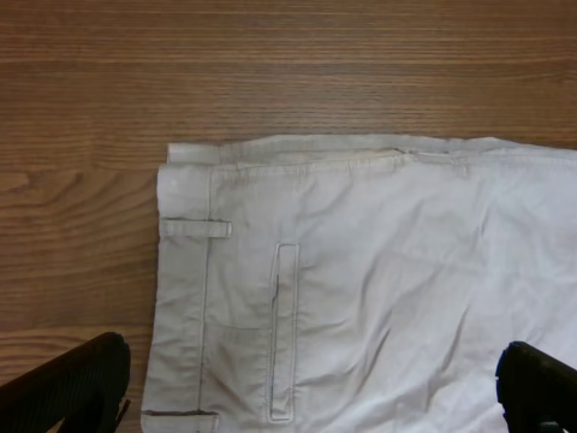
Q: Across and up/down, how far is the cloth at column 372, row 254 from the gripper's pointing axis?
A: Right: 0.048 meters; down: 0.108 meters.
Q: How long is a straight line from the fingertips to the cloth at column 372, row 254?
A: About 0.252 meters.
